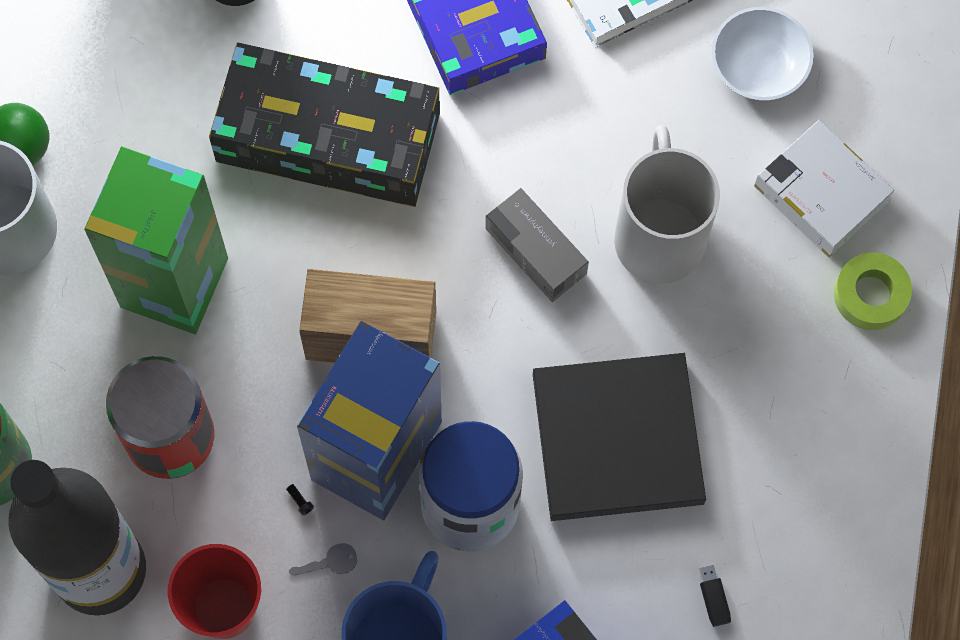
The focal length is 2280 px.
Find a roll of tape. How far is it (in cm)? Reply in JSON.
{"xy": [885, 274], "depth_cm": 190.5}
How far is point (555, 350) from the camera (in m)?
1.90
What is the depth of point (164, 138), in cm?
195.5
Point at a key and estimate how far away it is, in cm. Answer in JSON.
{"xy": [332, 561], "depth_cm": 184.1}
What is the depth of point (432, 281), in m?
1.83
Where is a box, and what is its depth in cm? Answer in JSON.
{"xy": [158, 239], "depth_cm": 172.0}
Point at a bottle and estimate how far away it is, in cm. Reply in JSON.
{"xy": [75, 537], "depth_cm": 163.2}
